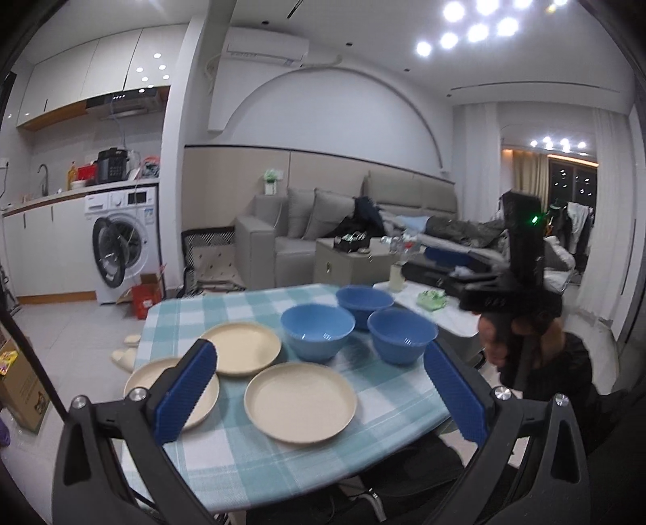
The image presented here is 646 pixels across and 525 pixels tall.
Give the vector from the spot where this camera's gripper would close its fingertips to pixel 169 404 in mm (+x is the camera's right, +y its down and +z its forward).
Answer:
(-51, 11, -68)

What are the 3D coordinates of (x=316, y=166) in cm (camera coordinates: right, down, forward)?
(-5.2, -105.9, 243.4)

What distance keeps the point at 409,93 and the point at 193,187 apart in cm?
299.3

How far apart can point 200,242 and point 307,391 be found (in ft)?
6.84

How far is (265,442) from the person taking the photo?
31.7 centimetres

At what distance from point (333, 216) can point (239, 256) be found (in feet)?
2.90

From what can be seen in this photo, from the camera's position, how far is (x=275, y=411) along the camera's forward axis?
378mm

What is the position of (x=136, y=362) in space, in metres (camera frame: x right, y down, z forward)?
(-0.425, 0.217, 0.421)

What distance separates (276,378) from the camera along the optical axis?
456mm

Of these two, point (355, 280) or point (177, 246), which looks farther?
point (177, 246)

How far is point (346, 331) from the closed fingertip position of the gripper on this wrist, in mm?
449

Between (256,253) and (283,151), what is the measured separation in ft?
3.96

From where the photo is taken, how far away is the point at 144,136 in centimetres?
159.1

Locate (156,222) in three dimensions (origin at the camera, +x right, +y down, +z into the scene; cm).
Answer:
(-116.8, -32.6, 145.9)

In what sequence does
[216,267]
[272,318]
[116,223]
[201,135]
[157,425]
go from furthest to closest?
[216,267], [201,135], [116,223], [272,318], [157,425]

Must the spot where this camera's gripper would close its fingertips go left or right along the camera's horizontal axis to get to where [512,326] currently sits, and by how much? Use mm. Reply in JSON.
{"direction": "right", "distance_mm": 184}

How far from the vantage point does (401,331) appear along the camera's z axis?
0.61 m

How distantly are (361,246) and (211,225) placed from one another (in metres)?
1.52

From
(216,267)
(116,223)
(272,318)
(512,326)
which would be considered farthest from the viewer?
(216,267)

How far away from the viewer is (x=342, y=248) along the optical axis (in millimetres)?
1339

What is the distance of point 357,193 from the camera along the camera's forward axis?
2.75 m

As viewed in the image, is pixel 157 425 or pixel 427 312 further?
pixel 427 312

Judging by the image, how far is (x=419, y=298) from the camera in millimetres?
1064

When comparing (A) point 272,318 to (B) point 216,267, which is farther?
(B) point 216,267

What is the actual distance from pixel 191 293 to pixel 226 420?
1.64m

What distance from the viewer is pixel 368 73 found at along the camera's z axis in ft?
7.53

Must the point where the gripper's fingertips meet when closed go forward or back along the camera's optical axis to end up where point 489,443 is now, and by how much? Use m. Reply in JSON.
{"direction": "back", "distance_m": 0.087}
